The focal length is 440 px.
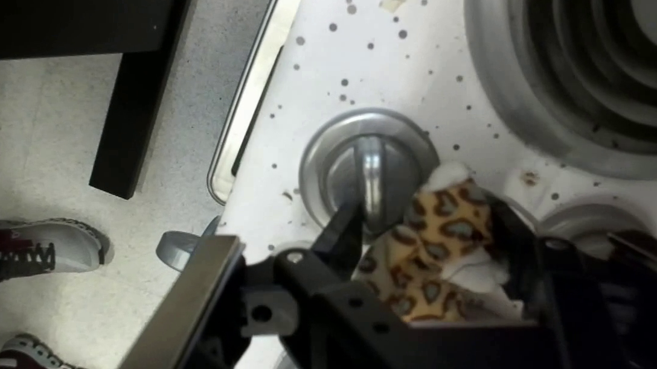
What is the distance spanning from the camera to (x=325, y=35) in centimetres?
14.9

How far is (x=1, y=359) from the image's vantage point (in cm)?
88.7

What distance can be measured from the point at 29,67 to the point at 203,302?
83.9 cm

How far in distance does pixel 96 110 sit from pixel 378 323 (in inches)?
31.34

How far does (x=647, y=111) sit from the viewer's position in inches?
5.74

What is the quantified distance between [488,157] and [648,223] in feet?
0.22

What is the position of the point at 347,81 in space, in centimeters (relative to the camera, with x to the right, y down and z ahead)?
(0.7, -3.6, 15.4)

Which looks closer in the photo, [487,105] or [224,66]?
[487,105]

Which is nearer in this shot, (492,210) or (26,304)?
(492,210)

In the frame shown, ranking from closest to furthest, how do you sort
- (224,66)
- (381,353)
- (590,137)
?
(381,353), (590,137), (224,66)

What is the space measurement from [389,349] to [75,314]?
3.225 feet

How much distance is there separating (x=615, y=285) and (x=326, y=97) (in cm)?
10.4

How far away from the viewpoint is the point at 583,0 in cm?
13.6

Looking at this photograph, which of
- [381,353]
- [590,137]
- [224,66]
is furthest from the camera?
[224,66]

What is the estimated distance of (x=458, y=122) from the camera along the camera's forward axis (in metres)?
0.16

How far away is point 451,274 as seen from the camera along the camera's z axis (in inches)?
5.55

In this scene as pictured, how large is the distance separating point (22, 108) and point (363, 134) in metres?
0.82

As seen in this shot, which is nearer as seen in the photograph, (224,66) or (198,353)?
(198,353)

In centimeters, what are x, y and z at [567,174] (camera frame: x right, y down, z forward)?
(8.9, -0.4, 16.1)

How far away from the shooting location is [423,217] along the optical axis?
148 mm

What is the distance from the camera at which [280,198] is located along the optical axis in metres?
0.17

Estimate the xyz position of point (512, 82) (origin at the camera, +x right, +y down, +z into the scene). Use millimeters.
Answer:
(63, -35, 147)

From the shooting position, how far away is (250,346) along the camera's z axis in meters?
0.09
